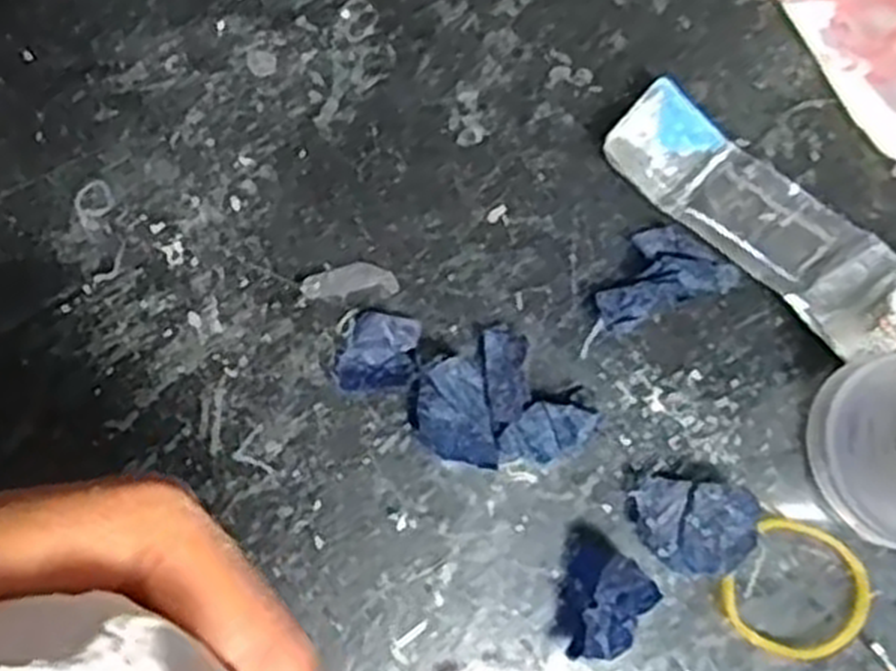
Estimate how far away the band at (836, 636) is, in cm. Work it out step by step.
Opposite edges: (728, 575), (843, 652)
Real size ≈ 3.2 cm
Size in the image = sqrt((843 - 728)^2 + (652 - 575)^2) = 138 px
Focal length ≈ 1010 px
Distance = focal length * real size / size in the image = 1010 * 3.2 / 138 = 23.4 cm
